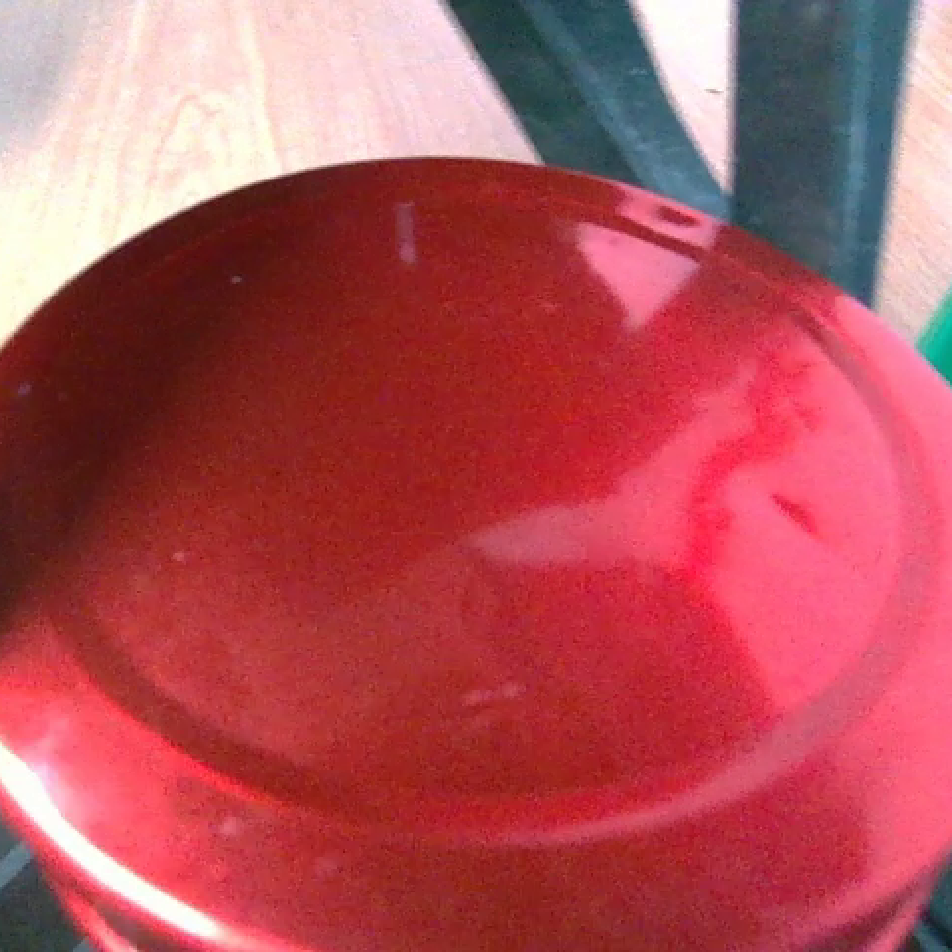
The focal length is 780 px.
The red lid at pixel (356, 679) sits 0.058 metres from the gripper's fingertips.
